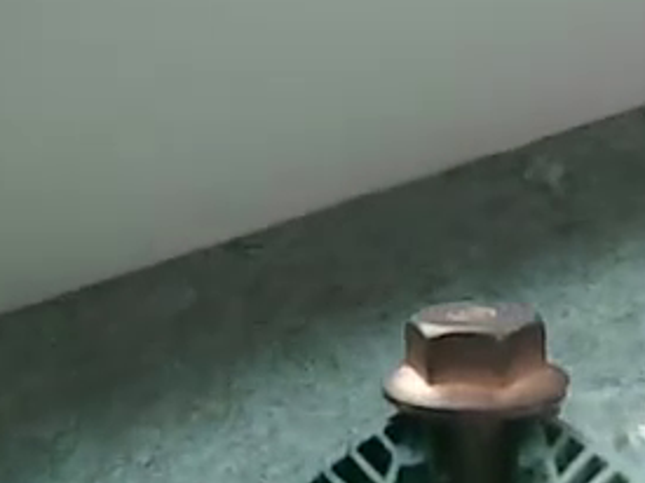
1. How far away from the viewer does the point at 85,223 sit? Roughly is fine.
Around 20 in
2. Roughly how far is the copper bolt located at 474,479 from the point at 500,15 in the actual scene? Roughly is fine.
Around 15 in
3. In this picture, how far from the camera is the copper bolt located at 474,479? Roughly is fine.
Around 5 in
